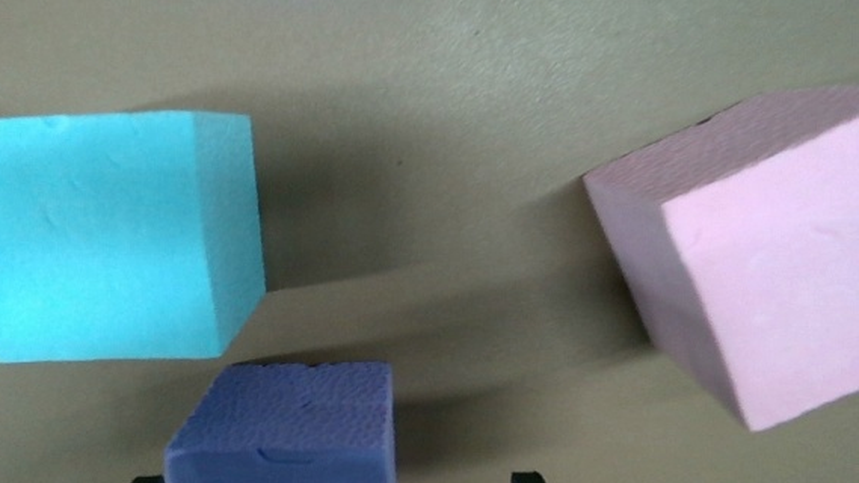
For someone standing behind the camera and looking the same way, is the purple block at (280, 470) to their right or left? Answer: left
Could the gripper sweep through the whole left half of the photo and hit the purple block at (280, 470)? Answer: yes
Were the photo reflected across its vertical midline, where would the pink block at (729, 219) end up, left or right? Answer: left
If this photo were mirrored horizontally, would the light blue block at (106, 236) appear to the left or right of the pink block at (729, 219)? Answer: right
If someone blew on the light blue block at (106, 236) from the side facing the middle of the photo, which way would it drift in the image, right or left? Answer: left
